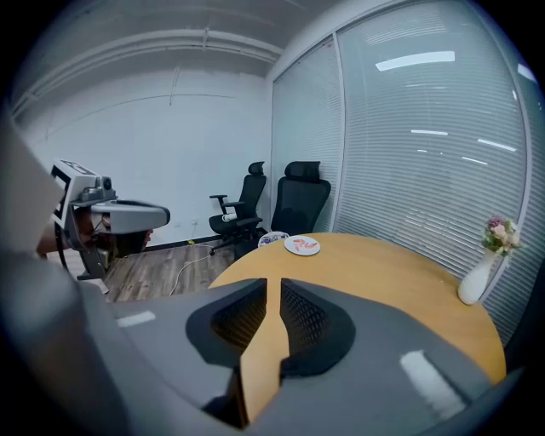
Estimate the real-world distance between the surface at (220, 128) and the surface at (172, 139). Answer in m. The direct distance between the surface at (220, 128) and the surface at (172, 139) works out to 0.64m.
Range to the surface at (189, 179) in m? The depth at the surface at (189, 179) is 1.46m.
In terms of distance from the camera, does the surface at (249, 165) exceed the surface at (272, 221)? Yes.
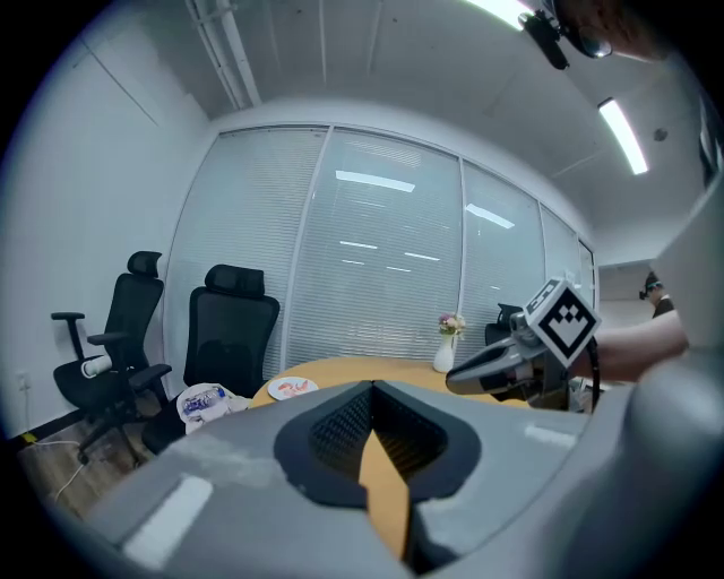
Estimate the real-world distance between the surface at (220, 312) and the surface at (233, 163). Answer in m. The direct distance between the surface at (220, 312) and the surface at (233, 163) works out to 1.12m.
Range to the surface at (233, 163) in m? The depth at the surface at (233, 163) is 0.91m.
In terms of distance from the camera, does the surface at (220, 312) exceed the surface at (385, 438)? Yes.
